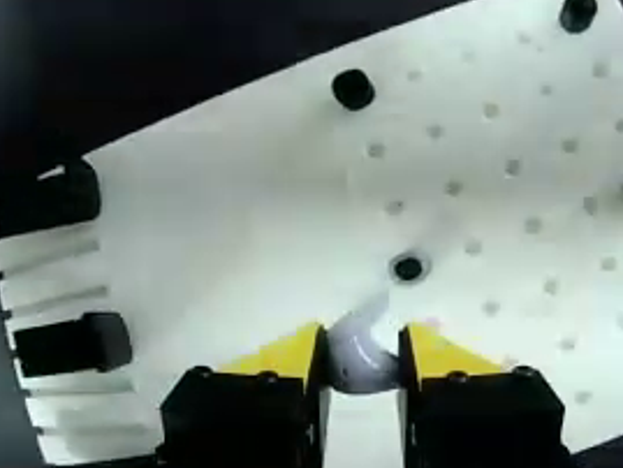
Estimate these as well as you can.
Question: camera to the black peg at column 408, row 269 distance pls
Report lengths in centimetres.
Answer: about 14.6 centimetres

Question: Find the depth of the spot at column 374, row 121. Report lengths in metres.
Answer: about 0.159 metres

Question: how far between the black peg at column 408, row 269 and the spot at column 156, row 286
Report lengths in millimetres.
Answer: about 97 millimetres

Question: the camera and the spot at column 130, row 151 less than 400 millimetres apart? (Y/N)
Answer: Y

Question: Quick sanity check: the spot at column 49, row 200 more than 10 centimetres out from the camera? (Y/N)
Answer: Y

